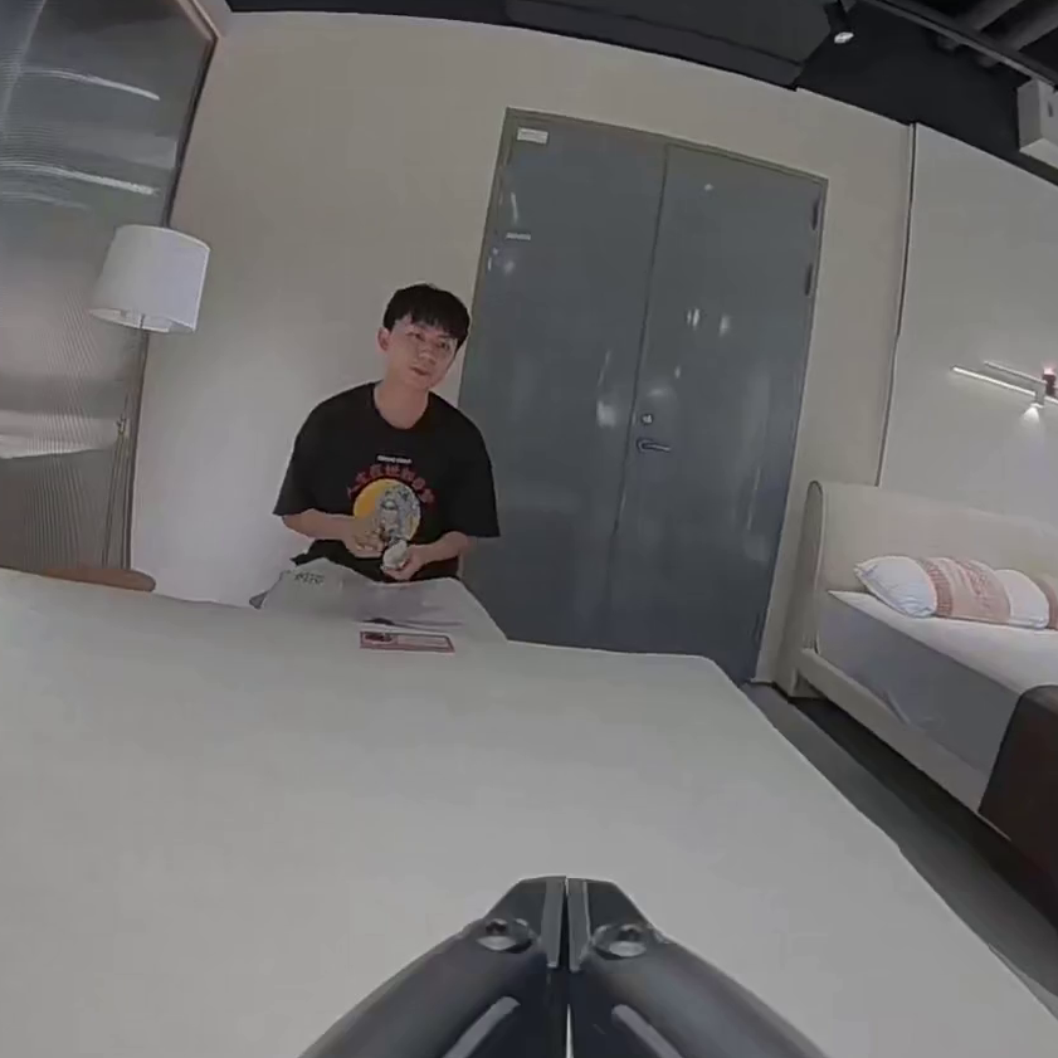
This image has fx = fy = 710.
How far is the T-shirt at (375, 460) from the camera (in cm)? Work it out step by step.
Physical size ≈ 49.0 cm
Opposite edges: (296, 439), (493, 491)
Size in the image = sqrt((493 - 296)^2 + (491 - 439)^2) = 204 px
Distance = focal length * physical size / size in the image = 710 * 49.0 / 204 = 170.5 cm
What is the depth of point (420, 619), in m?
1.514
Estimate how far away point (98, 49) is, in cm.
160.6
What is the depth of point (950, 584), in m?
2.582
